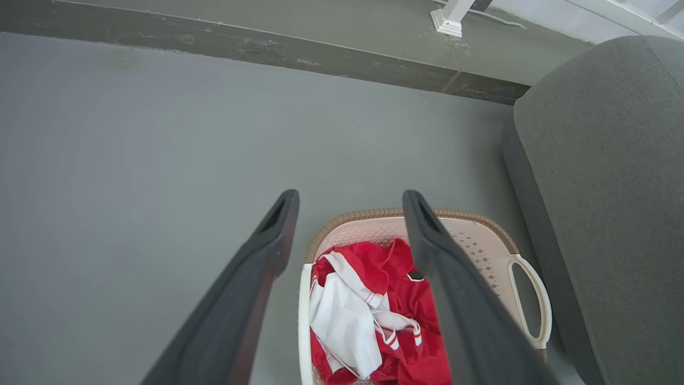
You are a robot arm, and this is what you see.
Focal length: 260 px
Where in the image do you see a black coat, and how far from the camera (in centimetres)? This photo doesn't show any black coat.
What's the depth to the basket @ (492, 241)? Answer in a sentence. I'd say 34.9 centimetres.
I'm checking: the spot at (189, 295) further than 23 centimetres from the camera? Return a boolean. True
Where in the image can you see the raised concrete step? (266, 48)
